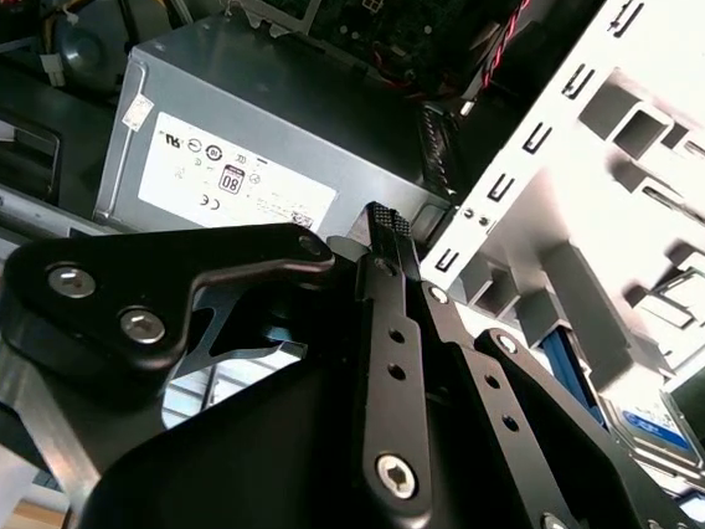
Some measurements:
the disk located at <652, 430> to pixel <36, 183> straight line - 39.5cm
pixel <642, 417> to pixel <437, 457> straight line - 33.2cm
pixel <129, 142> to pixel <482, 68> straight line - 14.2cm
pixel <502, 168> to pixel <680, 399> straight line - 186.8cm
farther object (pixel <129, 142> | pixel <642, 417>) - pixel <642, 417>
